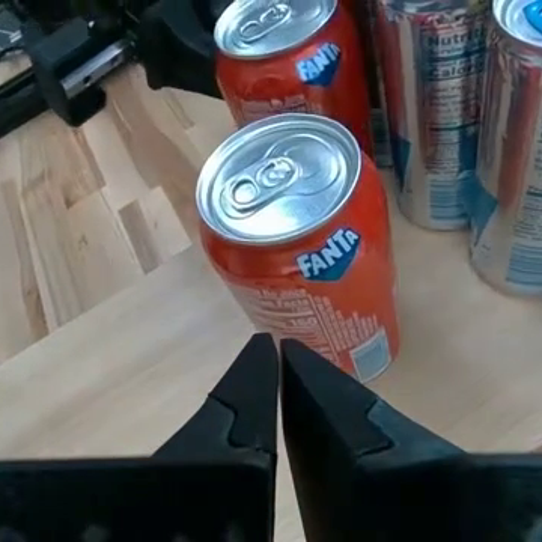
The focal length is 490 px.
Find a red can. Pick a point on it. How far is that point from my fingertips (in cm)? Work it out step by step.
Where the fingertips would meet: pixel (288, 353), depth ≈ 10.9 cm
Red can: pixel (289, 70), depth ≈ 19.5 cm
Ahead = object depth − fingertip depth = 19.5 − 10.9 = 8.6 cm
Right of the fingertips ≈ 0.9 cm
Down from the fingertips ≈ -9.9 cm
Straight-line distance = √(ahead² + right² + down²) = √(8.6² + 0.9² + (-9.9)²) = 13.1 cm
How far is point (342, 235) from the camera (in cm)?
14.7
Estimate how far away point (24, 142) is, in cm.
53.9
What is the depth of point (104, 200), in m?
0.442
